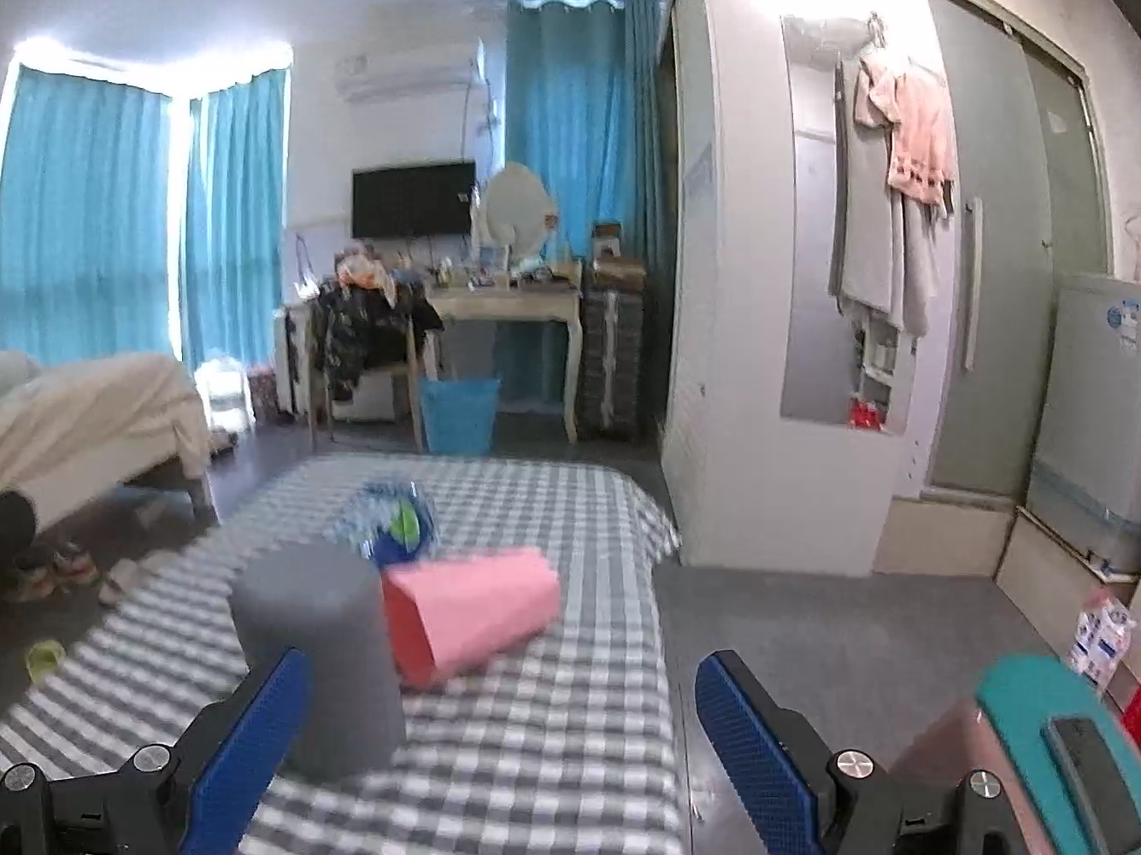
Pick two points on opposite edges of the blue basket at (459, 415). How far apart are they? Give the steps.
Real size ≈ 30.9 cm
Edges: (421, 417), (496, 417)
Size in pixels = 496 - 421 = 75 px
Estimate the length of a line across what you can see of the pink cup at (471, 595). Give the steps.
Real size ≈ 6.2 cm
Edges: (464, 556), (484, 661)
Size in pixels = sqrt((484 - 464)^2 + (661 - 556)^2) = 107 px
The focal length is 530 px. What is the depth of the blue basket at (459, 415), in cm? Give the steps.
Distance from the camera = focal length * real size / size in pixels = 530 * 30.9 / 75 = 218.4 cm
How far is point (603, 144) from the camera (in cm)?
227.2
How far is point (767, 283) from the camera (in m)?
1.07
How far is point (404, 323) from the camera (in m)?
1.91
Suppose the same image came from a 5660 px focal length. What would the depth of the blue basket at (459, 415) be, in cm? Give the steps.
Distance from the camera = focal length * real size / size in pixels = 5660 * 30.9 / 75 = 2331.9 cm
